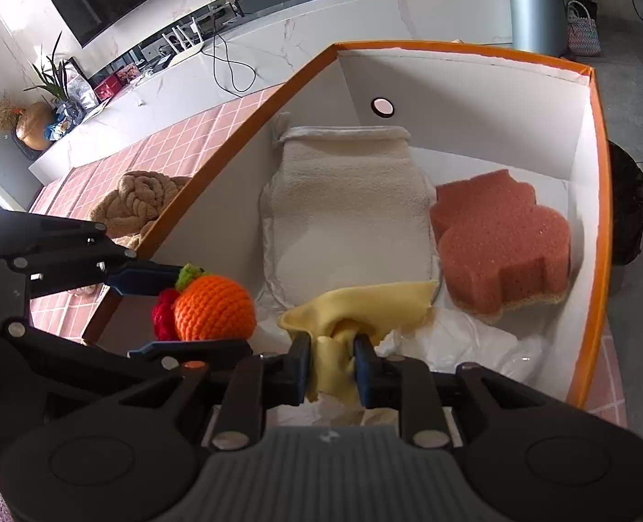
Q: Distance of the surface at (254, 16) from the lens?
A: Its depth is about 131.7 cm.
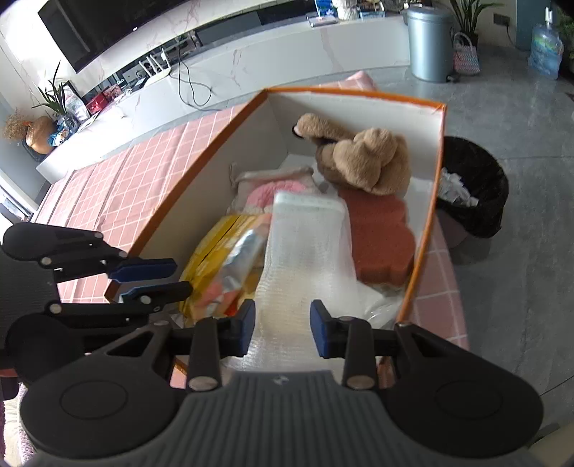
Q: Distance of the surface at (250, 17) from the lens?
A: Its depth is about 117.2 cm.
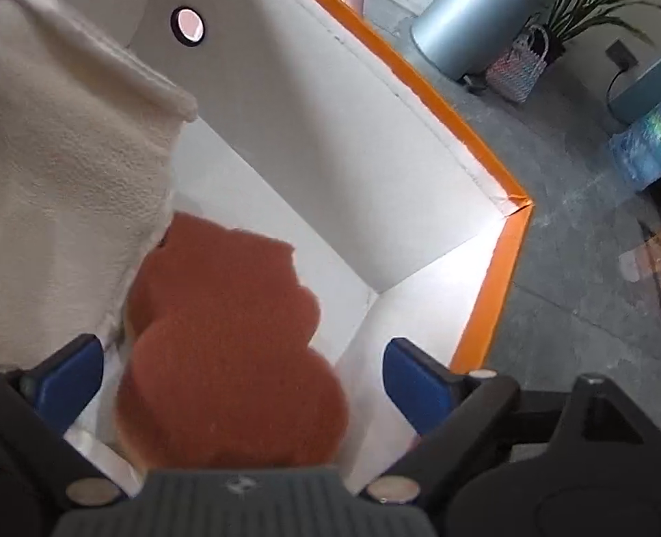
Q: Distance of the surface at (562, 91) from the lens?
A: Its depth is about 185.6 cm.
